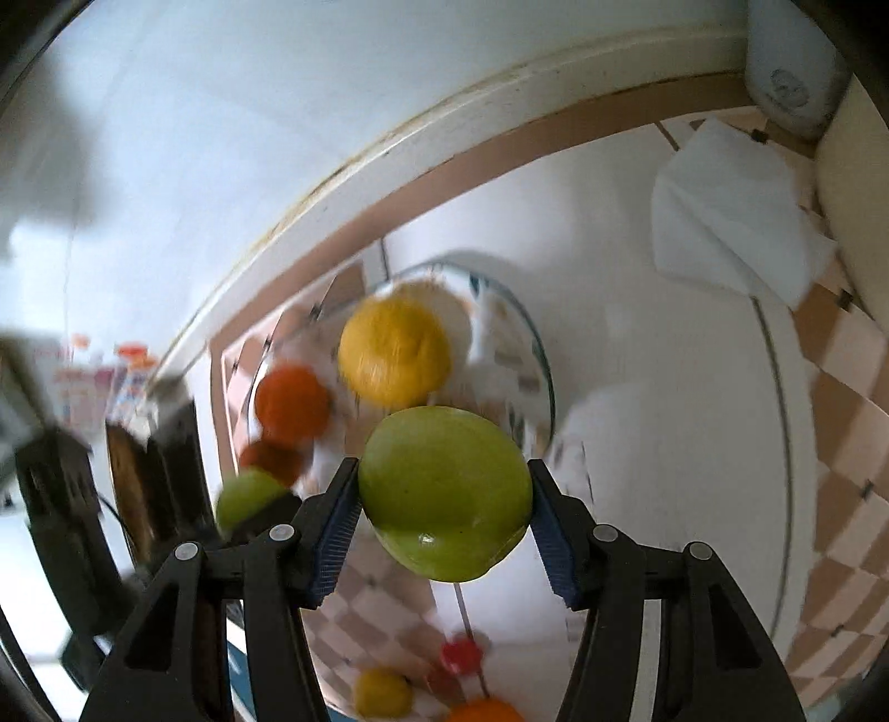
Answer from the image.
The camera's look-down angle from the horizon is 61°.
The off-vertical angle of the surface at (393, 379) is 53°.
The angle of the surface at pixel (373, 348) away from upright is 73°.
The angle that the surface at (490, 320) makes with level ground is 35°.
